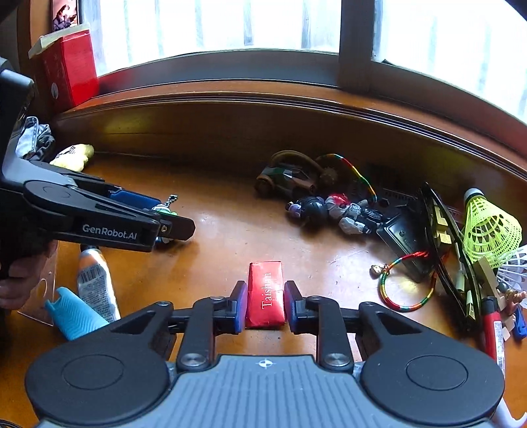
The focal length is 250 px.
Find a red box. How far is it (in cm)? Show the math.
Position in the image: (266, 280)
Opposite edges: (265, 261), (265, 328)
Size in pixels = 328 - 261 = 67 px
Actual size ≈ 4.4 cm
Distance = focal length × actual size / size in pixels = 250 × 4.4 / 67 = 16.4 cm
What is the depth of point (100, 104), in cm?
31.1
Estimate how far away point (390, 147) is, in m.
0.209
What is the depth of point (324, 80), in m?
0.300
